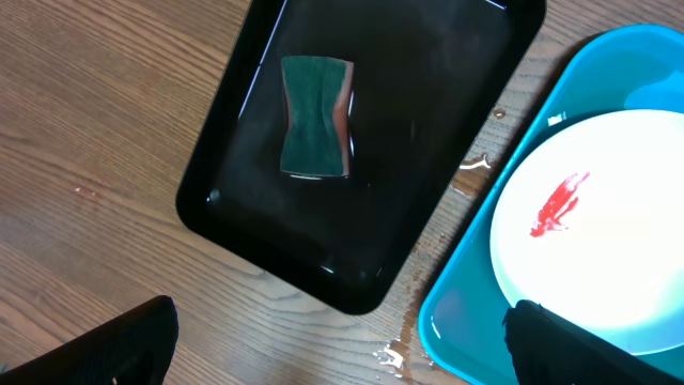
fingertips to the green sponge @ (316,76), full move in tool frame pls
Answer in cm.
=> Measured from the fingertips in the tool frame, the green sponge @ (316,76) lies 2.0 centimeters to the left, 3.7 centimeters up and 20.1 centimeters forward.
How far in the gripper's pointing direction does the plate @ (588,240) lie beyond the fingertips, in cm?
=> In the pointing direction, the distance still to close between the jaws and the plate @ (588,240) is 16.0 centimeters.
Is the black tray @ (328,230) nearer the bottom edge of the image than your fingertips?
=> Nope.
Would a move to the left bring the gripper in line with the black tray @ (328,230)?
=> yep
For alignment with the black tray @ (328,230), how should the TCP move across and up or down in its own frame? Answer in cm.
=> The alignment correction needed for the black tray @ (328,230) in the end effector's frame is 1.3 centimeters to the left and 9.2 centimeters down.
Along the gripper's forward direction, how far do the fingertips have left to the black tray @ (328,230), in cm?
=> Projected onto the approach axis, the distance from the fingertips to the black tray @ (328,230) comes to 19.0 centimeters.
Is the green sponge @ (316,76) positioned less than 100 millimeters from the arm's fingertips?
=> nope
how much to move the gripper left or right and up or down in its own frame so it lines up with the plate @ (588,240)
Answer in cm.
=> The in-plane displacement from the gripper axis to the plate @ (588,240) amounts to 19.6 centimeters to the right and 8.2 centimeters down.
